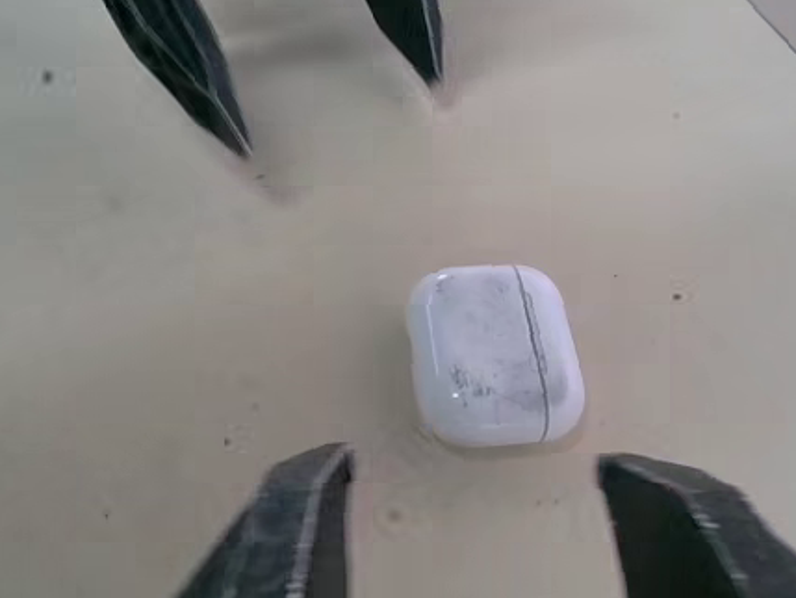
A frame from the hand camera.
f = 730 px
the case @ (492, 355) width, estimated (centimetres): 4.5
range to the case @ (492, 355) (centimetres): 19.4
